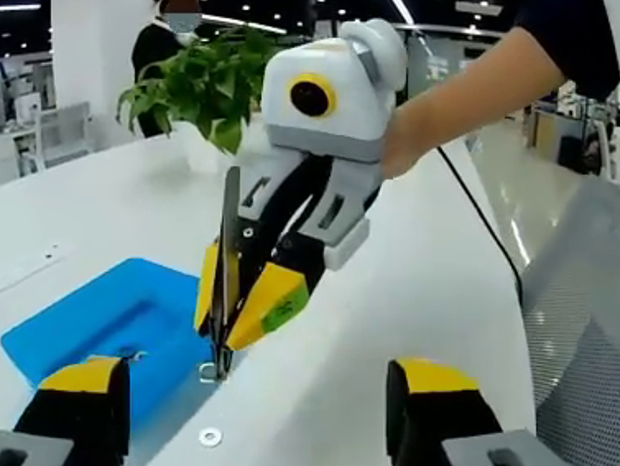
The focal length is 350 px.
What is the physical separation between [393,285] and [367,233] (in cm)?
20.2

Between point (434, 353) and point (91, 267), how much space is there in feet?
1.332

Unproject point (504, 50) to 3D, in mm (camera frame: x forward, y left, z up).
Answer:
(246, -183, 156)

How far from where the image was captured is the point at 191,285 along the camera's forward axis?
0.955ft

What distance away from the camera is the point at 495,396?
23.2 cm

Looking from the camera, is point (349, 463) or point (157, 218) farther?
point (157, 218)

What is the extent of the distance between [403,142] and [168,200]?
493 millimetres

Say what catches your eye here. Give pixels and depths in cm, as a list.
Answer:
- plant (208, 83): 61.3 cm

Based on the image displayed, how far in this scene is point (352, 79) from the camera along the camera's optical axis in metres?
0.169

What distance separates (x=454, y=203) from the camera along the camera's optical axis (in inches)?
24.51

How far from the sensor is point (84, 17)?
2253 millimetres

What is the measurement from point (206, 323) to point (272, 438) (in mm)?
110

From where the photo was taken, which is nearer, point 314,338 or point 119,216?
point 314,338

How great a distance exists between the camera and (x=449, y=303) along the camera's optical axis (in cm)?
35.0

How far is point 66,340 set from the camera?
24.0 centimetres

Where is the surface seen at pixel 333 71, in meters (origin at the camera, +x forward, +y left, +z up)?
(0.167, -0.014, 0.083)

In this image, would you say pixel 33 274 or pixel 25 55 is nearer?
pixel 33 274

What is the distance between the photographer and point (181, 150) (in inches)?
39.54
